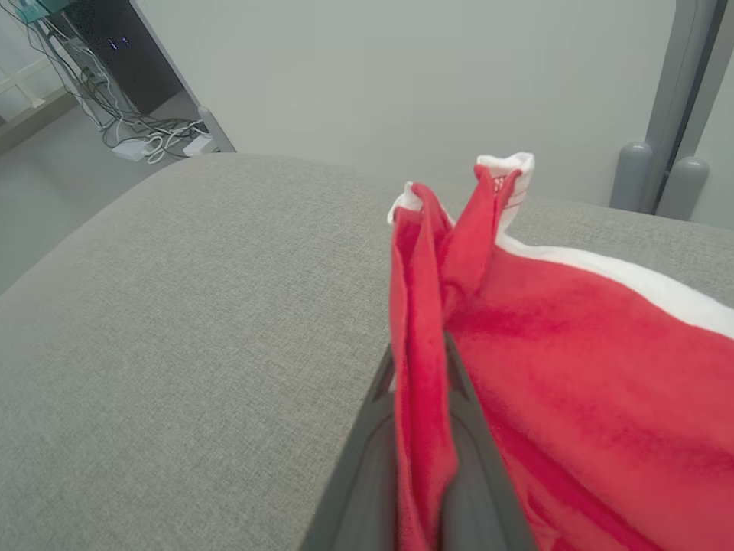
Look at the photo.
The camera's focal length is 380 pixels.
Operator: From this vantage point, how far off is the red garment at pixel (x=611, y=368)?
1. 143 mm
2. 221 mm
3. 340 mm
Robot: 1
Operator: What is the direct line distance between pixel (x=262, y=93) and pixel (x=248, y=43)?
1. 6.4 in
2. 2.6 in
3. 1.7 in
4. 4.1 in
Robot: 4
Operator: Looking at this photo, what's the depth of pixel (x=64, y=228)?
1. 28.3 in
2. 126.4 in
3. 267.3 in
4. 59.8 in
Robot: 4
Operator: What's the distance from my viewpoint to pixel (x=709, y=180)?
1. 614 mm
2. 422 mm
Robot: 2
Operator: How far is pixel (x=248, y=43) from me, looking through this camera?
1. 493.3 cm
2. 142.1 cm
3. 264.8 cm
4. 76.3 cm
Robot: 4
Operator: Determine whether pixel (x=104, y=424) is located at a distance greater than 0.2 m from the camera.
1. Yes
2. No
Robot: 1
